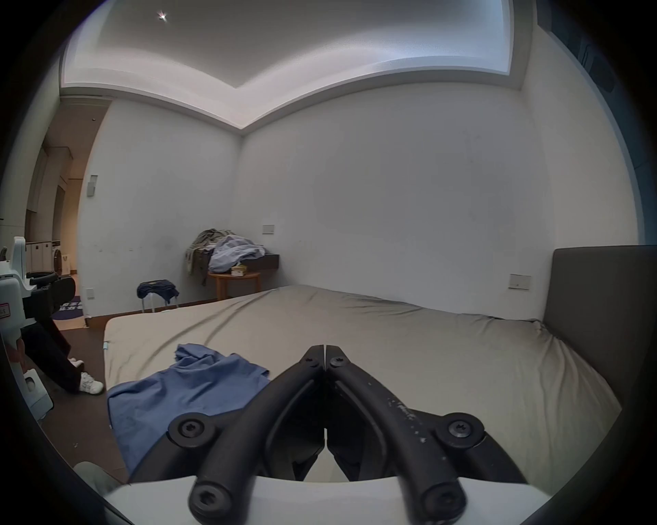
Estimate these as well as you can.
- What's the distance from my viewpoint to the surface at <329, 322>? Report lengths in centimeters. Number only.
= 90.9
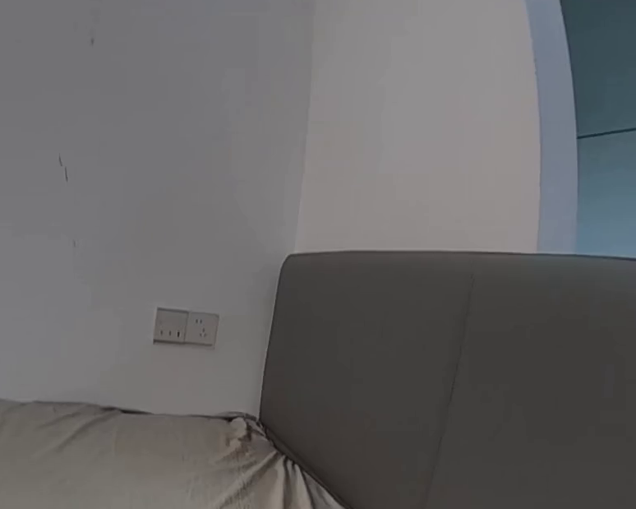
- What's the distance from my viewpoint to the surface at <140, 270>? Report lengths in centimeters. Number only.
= 118.1
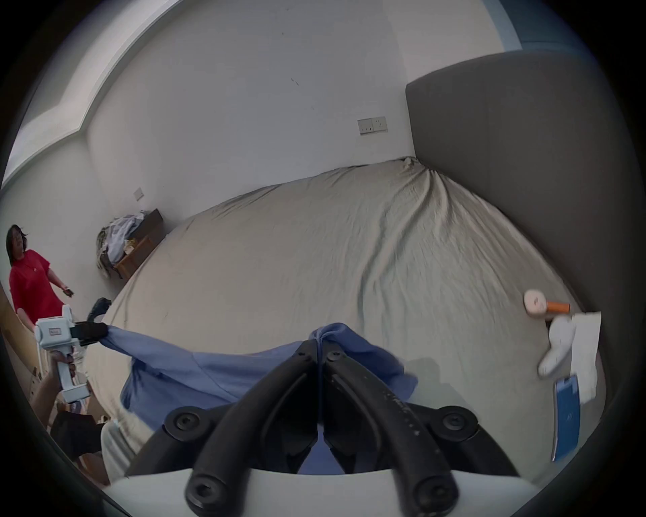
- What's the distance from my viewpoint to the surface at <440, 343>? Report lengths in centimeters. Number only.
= 24.3
